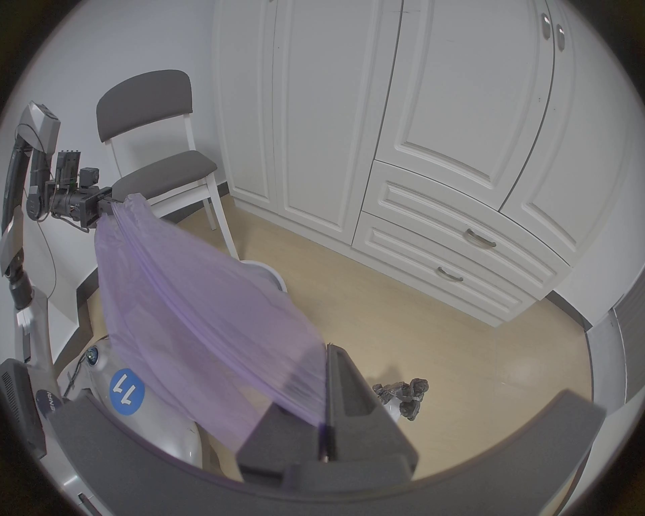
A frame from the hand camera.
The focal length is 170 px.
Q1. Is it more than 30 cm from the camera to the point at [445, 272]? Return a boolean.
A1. True

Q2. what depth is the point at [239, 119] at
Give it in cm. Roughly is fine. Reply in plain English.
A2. 59 cm or so.

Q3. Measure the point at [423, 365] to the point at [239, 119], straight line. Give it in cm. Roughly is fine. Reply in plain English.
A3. Approximately 120 cm.

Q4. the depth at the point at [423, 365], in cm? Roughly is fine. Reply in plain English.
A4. It's 49 cm away.

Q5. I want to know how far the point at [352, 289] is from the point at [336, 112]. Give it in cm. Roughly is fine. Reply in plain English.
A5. roughly 62 cm

